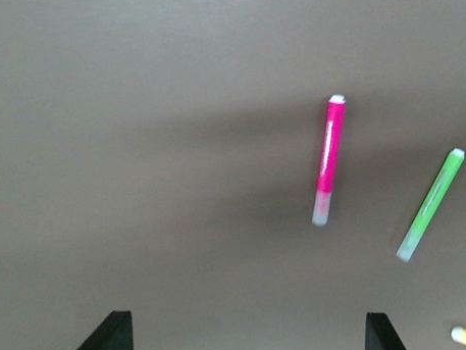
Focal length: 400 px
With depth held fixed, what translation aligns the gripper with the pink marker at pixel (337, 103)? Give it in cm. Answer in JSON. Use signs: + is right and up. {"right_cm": 6.9, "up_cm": 10.8}
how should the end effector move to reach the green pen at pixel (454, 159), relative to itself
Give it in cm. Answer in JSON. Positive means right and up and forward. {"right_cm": 19.5, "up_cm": 5.3, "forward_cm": 25.0}
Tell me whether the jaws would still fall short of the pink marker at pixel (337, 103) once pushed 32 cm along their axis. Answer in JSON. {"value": false}
